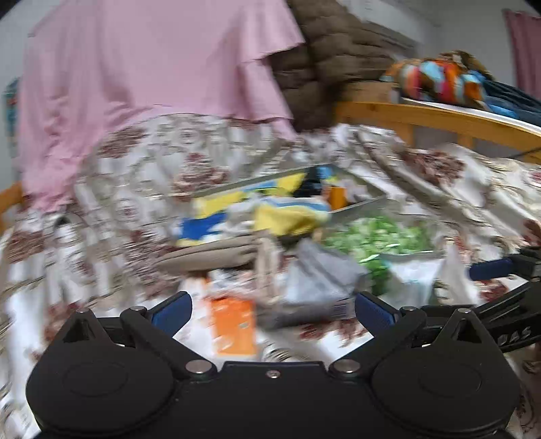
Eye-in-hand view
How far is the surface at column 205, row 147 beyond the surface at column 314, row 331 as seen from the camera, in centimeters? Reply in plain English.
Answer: The distance from the camera to the surface at column 205, row 147 exceeds that to the surface at column 314, row 331 by 38.4cm.
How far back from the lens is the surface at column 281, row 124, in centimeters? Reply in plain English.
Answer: From the viewpoint of this photo, the surface at column 281, row 124 is 81.2cm away.
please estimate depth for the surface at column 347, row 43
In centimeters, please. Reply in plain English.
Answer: The camera sees the surface at column 347, row 43 at a depth of 64.1cm.
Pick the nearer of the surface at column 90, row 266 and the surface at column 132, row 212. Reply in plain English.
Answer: Weighing the surface at column 90, row 266 against the surface at column 132, row 212 for camera distance, the nearer is the surface at column 90, row 266.
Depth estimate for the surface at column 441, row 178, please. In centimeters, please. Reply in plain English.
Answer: In this image, the depth of the surface at column 441, row 178 is roughly 40.9cm.
